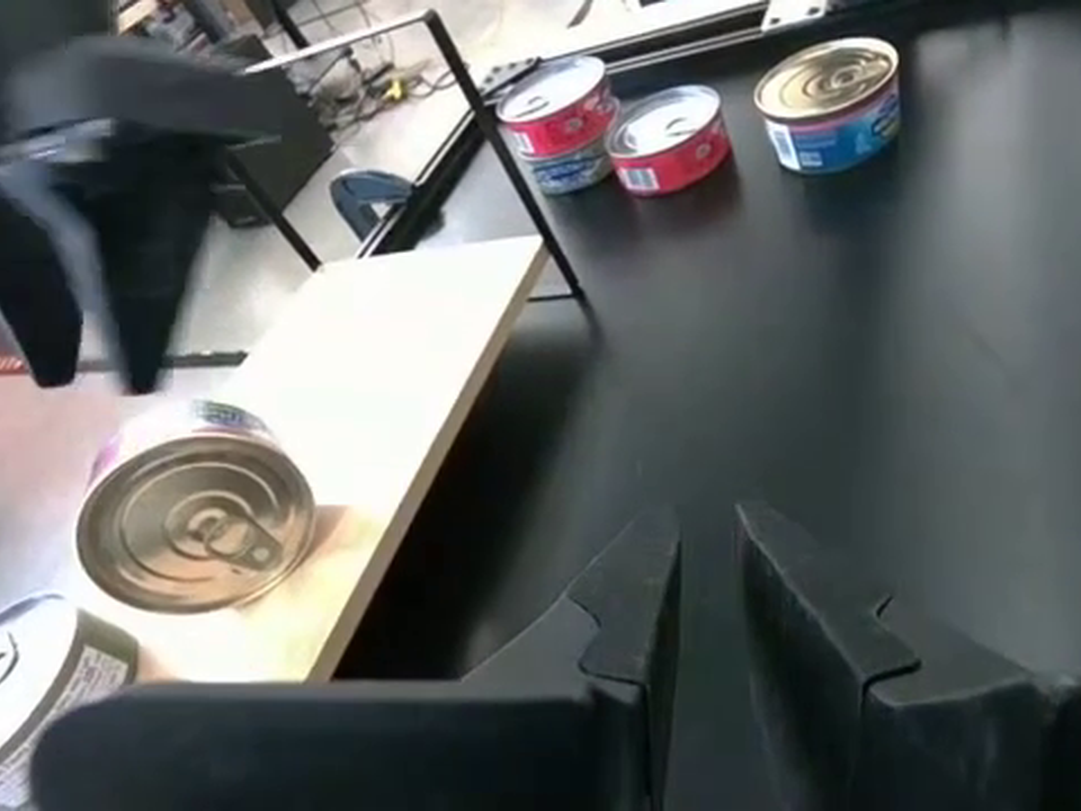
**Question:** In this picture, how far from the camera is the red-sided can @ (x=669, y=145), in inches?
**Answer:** 19.4 in

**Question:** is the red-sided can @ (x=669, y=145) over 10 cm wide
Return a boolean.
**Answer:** False

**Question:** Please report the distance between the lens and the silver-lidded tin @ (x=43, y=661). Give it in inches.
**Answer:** 12.0 in

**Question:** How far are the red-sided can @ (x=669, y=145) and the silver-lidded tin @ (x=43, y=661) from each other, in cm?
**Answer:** 43.5 cm

